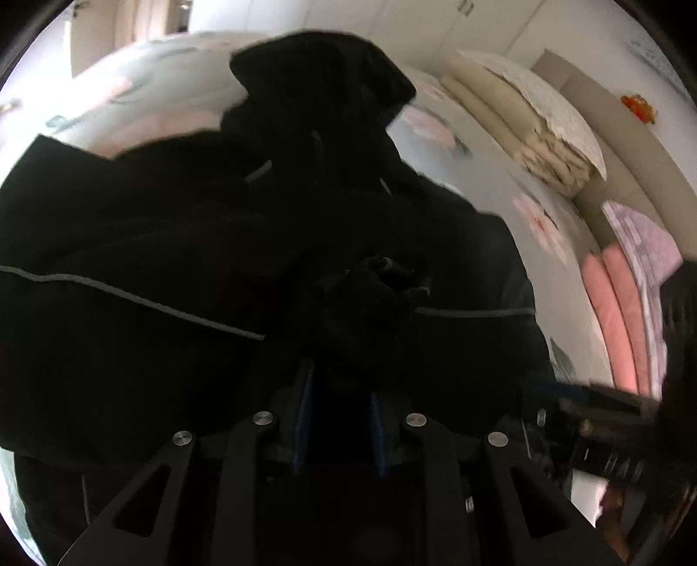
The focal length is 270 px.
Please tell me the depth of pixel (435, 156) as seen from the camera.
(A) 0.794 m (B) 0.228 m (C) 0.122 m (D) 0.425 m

D

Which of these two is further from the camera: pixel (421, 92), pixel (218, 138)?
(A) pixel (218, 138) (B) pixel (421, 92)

B

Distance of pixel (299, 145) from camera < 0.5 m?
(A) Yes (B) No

A

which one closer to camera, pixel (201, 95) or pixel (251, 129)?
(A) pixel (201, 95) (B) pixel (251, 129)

B

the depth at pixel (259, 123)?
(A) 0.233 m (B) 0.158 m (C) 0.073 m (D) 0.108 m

A

